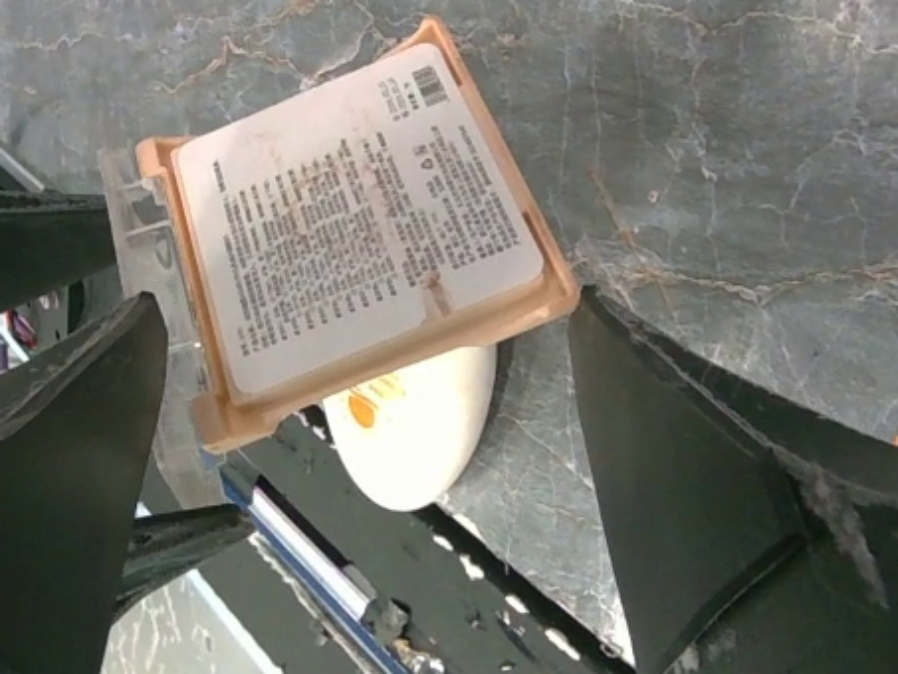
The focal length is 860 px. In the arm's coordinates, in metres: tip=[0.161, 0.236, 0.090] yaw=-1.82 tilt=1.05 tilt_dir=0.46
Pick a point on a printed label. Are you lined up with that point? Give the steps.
Printed label: at (351, 209)
Spot straight below the gripper: (372, 311)
Gap right in the picture: about -0.012 m
Gap up in the picture: about 0.016 m
Picture right, in the arm's axes = (cos(yaw), sin(yaw)) = (cos(-1.82), sin(-1.82)) = (-0.247, -0.969)
Picture up, in the arm's axes = (-sin(yaw), cos(yaw)) = (0.969, -0.247)
Move = gap right * picture right + gap up * picture up = -0.012 * (-0.247, -0.969) + 0.016 * (0.969, -0.247) = (0.018, 0.008) m
Goal = tip + move = (0.161, 0.236) + (0.018, 0.008) = (0.179, 0.244) m
Length of the move = sqrt(0.018^2 + 0.008^2) = 0.01970 m
Lined up (within 0.02 m)? 0.01970 < 0.02, so yes
